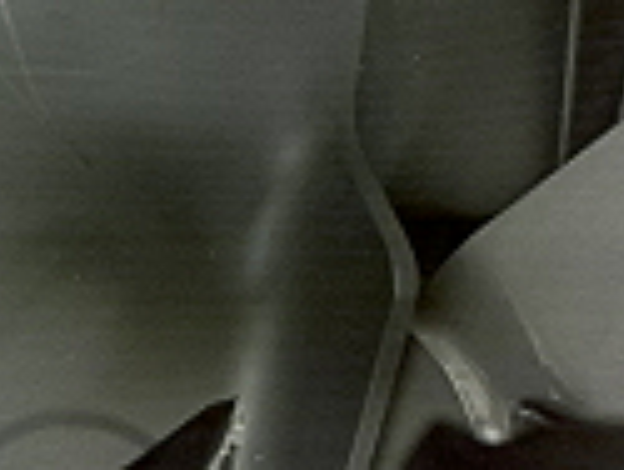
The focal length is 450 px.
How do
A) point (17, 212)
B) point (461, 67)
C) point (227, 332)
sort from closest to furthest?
1. point (17, 212)
2. point (227, 332)
3. point (461, 67)

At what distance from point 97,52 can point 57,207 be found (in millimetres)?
48

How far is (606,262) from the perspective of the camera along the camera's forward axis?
12.9 centimetres

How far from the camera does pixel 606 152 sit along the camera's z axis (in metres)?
0.13

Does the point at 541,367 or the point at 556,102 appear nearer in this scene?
the point at 541,367

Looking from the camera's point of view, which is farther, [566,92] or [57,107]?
[566,92]

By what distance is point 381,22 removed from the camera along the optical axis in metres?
0.22

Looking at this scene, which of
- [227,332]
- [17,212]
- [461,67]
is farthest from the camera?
[461,67]

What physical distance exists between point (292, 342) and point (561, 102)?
0.24 metres

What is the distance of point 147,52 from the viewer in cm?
13.9

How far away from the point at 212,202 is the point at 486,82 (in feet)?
0.60

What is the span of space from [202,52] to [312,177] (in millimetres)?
57

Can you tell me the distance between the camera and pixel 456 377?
5.85 inches

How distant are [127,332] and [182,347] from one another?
0.02 metres

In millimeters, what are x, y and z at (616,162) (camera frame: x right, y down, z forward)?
(85, -20, 130)

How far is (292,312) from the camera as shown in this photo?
16.9cm

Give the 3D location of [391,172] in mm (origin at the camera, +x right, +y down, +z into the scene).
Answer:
(41, -32, 235)

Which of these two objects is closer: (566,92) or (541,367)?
(541,367)

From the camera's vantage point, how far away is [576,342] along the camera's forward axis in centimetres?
13.0

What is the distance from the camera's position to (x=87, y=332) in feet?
0.47

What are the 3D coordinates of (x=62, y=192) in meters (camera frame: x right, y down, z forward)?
(-0.076, -0.013, 0.132)

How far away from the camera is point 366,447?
16.0 cm

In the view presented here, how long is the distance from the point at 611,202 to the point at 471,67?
148 mm
